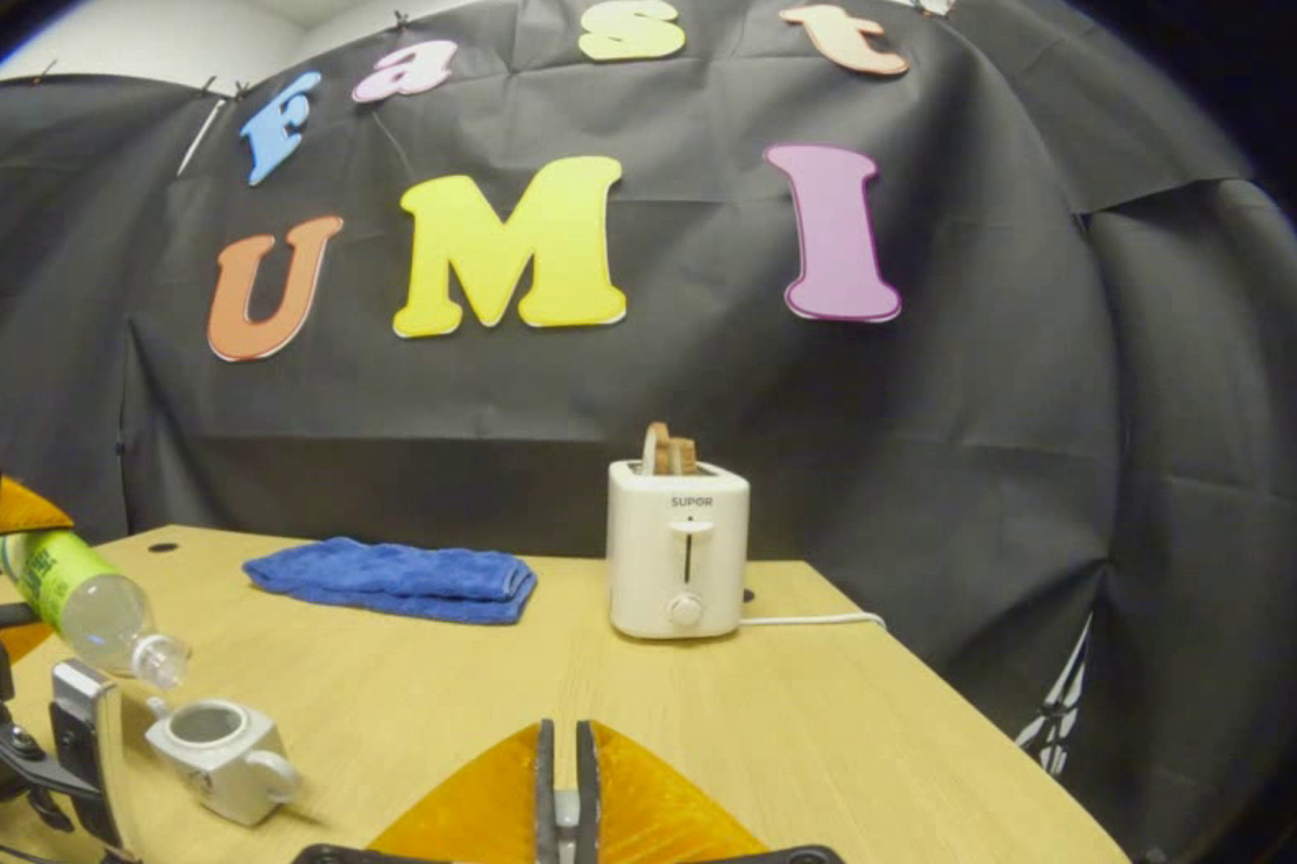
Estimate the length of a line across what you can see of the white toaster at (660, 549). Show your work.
Physical span ≈ 12.4 cm
Edges: (608, 548), (746, 552)
Span in pixels = √((746 - 608)² + (552 - 548)²) = 138 px
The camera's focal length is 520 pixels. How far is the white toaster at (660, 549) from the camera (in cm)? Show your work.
Depth = focal length × physical span / span in pixels = 520 × 12.4 / 138 = 46.7 cm
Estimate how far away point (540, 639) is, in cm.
47.1
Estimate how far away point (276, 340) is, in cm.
75.5
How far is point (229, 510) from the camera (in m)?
0.816
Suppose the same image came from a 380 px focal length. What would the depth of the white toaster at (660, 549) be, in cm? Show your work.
Depth = focal length × physical span / span in pixels = 380 × 12.4 / 138 = 34.1 cm
